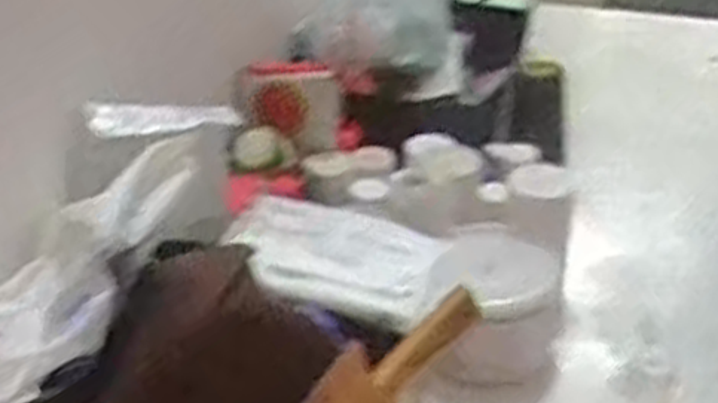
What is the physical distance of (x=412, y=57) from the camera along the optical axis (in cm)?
105.0

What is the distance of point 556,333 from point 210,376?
14.97 inches

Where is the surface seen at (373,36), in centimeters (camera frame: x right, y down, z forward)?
(1.4, -15.0, 102.8)

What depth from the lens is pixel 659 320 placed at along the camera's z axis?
2.896 ft

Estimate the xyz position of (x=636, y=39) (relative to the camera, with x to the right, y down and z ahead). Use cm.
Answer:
(37.1, -21.6, 149.4)

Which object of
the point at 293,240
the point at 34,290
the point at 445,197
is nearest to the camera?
the point at 34,290

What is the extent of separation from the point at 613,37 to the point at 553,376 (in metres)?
0.801

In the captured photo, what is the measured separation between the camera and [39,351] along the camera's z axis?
535 millimetres

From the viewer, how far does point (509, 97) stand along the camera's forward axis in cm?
109.1

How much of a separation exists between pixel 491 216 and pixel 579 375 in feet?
0.507

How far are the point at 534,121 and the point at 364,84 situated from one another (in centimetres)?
17.9

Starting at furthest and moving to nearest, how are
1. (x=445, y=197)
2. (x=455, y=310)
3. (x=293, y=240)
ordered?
(x=445, y=197) > (x=293, y=240) > (x=455, y=310)

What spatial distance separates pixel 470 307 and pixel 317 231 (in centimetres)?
13.1

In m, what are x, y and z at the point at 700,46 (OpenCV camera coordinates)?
(0.436, -0.197, 1.426)

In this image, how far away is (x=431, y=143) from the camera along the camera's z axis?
974mm

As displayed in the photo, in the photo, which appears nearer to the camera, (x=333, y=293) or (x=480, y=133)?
(x=333, y=293)

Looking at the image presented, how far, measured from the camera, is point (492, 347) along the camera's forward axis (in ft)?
2.663

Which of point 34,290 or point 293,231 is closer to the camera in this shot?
point 34,290

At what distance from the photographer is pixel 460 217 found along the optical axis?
85.7cm

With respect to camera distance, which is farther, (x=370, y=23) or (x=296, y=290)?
(x=370, y=23)

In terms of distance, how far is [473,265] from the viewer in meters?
0.803

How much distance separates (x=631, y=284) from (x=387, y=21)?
12.91 inches

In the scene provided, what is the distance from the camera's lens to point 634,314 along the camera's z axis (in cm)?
89.4
